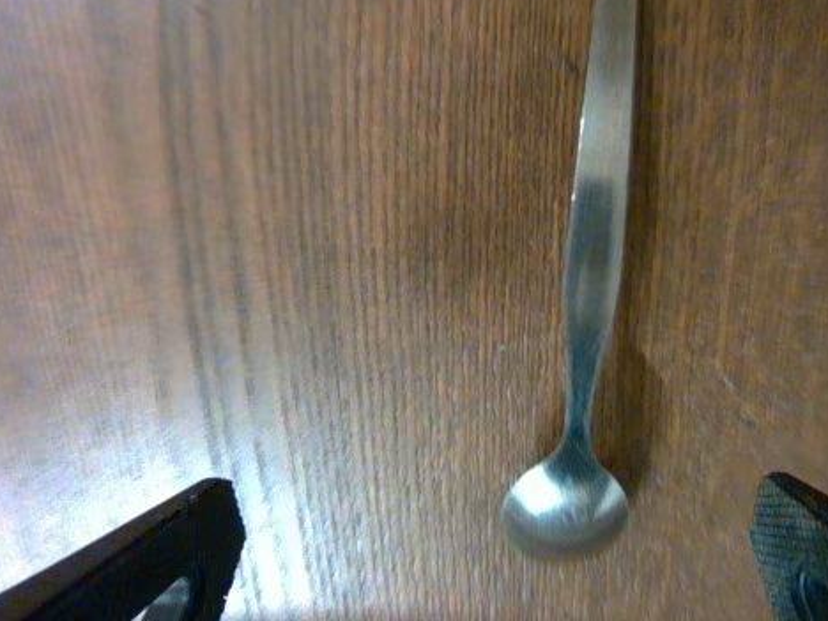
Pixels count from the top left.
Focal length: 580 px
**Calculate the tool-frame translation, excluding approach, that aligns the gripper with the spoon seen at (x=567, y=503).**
0.6 in right and 1.1 in down

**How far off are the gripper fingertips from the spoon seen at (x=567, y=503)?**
~1.7 in

